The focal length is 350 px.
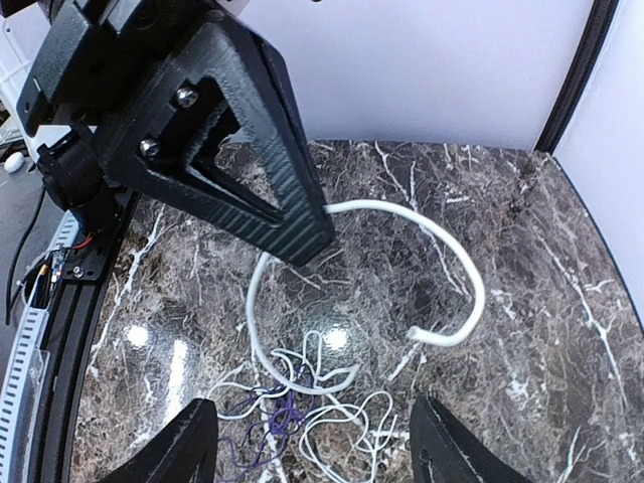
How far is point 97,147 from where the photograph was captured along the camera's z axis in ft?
0.339

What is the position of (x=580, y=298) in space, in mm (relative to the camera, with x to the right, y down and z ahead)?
(348, 73, 351)

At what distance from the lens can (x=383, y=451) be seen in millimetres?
266

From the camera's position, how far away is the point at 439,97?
1.689ft

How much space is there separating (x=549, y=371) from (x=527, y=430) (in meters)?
0.073

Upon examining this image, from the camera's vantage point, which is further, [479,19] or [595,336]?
[479,19]

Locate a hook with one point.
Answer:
(477,285)

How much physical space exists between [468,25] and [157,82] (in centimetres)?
50.9

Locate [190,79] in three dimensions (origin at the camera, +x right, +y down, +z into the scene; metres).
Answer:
(-0.035, -0.046, 0.087)

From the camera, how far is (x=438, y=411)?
81 mm

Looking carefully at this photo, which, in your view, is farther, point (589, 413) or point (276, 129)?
point (589, 413)

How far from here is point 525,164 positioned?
0.508 m

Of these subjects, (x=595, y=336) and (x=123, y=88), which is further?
(x=595, y=336)

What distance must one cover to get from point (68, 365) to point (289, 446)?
0.256m

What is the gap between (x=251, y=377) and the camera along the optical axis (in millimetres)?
309

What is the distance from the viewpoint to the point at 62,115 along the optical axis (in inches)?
3.43

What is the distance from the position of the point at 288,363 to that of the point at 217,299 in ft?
0.344

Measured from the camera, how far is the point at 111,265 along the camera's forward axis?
385mm
